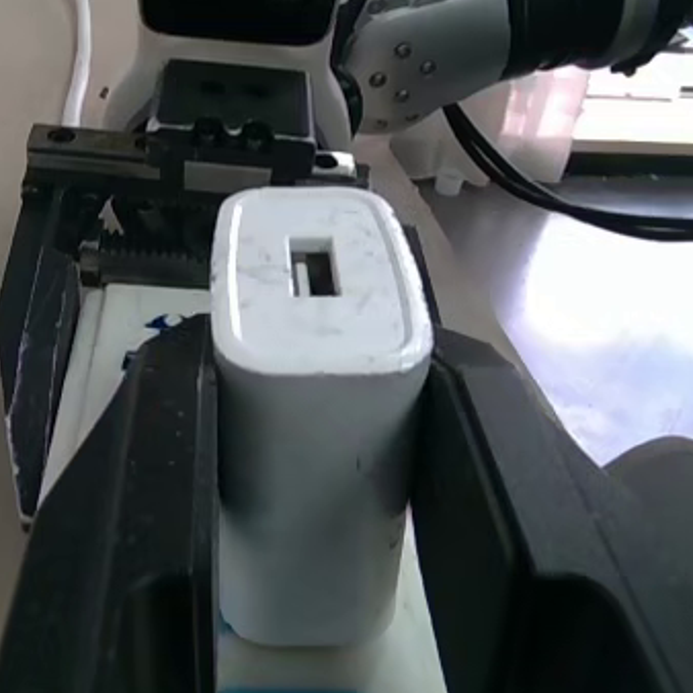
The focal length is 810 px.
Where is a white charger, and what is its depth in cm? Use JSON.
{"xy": [318, 402], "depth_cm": 8.1}
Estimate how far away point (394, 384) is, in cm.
8.0
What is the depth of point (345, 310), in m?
0.086
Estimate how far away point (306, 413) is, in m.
0.082
